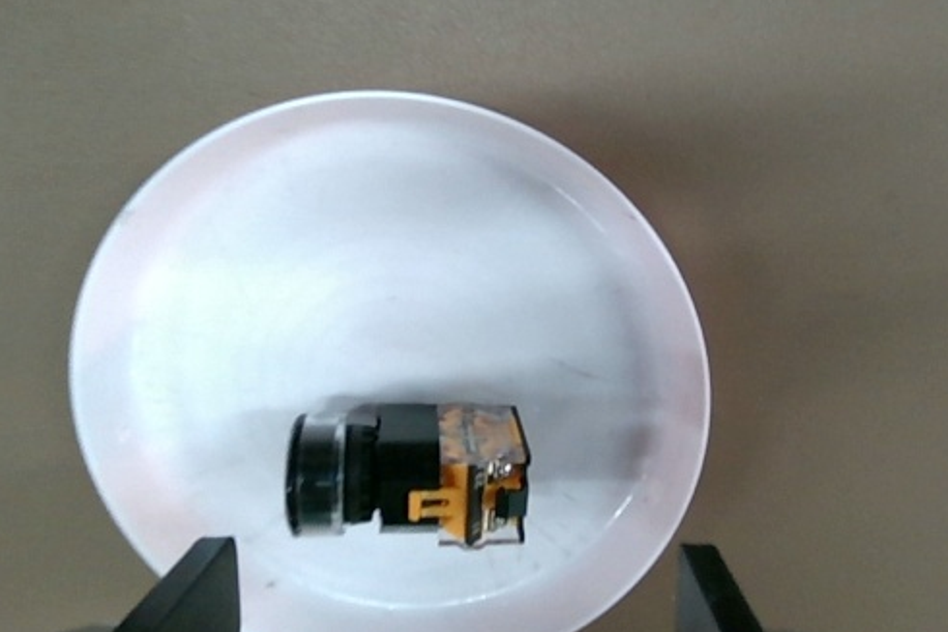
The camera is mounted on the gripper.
Give the lateral move that would center the gripper on the plate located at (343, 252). Give it in m. Positive means left.
Answer: 0.039
What is the current distance between the fingertips and the component located at (442, 468), in m?
Answer: 0.043
how far is the plate in front of gripper along the direction its pointing
Give it in m.
Answer: 0.067
How far above or below the gripper's pointing line is the plate in the wrist camera image, in m? Positive means up.
Answer: 0.063
